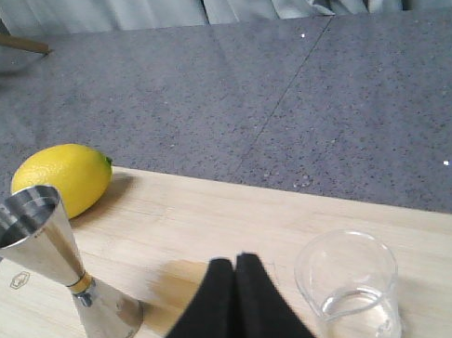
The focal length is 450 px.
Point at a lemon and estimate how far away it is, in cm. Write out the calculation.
Position in the image: (78, 170)
Endpoints: (27, 159), (102, 192)
Apparent span = sqrt((102 - 27)^2 + (192 - 159)^2) = 82 px
Real span ≈ 6.9 cm
Distance from the camera = focal length * real span / apparent span = 450 * 6.9 / 82 = 37.9 cm
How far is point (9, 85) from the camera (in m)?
0.764
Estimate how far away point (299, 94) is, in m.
0.494
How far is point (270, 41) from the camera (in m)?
0.604
